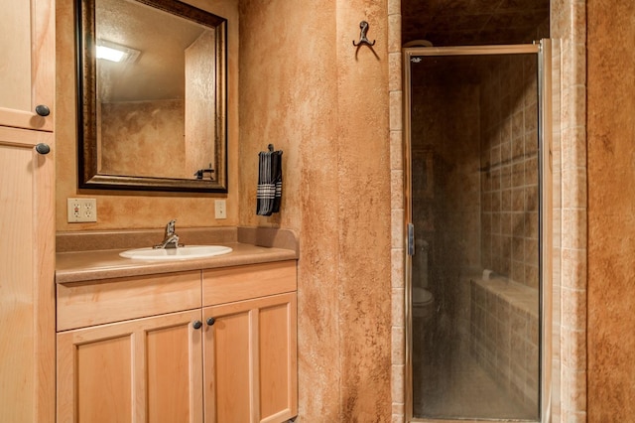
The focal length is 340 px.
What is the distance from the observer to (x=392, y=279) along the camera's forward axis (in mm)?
1524

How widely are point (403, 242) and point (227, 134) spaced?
120 centimetres

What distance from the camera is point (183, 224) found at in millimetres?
1868

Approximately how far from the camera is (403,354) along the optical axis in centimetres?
154

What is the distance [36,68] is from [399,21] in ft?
4.45

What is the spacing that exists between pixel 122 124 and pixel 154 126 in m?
0.15

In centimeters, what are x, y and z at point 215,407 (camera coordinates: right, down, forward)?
(-41, 78, 137)

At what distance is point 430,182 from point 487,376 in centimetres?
105

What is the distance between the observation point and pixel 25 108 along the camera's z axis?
1021 mm

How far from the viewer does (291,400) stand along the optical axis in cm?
158

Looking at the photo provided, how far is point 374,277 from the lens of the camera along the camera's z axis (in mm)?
1485

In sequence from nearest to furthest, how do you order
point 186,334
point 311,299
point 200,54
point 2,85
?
1. point 2,85
2. point 186,334
3. point 311,299
4. point 200,54

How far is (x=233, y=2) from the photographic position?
6.69 feet

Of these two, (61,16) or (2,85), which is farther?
(61,16)

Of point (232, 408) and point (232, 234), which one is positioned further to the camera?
point (232, 234)

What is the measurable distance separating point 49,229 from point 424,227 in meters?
1.50

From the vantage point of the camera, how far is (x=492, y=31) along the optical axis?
92.5 inches

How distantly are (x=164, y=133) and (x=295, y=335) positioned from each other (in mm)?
1233

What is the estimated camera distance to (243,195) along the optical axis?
6.63ft

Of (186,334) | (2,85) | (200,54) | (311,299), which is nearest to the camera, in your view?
(2,85)

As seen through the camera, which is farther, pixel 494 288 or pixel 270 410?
pixel 494 288

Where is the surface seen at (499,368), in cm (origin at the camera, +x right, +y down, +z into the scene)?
(94, 81, 175)

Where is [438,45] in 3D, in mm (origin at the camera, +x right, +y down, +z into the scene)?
(892, -1229, 2521)
